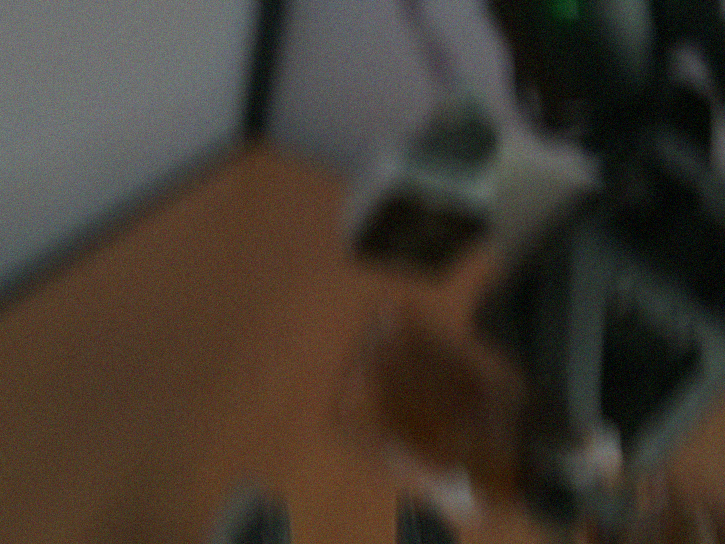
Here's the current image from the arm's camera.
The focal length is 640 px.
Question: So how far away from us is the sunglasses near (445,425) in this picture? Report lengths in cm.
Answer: 16.1

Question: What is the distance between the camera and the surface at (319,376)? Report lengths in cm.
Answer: 49.1

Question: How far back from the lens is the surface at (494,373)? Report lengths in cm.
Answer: 17.7

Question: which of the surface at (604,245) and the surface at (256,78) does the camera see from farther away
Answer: surface at (256,78)

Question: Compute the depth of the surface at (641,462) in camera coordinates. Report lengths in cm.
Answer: 17.4

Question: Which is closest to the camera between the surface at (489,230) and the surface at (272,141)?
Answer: surface at (489,230)

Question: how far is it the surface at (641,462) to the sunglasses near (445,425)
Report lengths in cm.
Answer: 5.9

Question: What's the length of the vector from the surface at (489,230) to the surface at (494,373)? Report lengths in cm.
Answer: 6.2

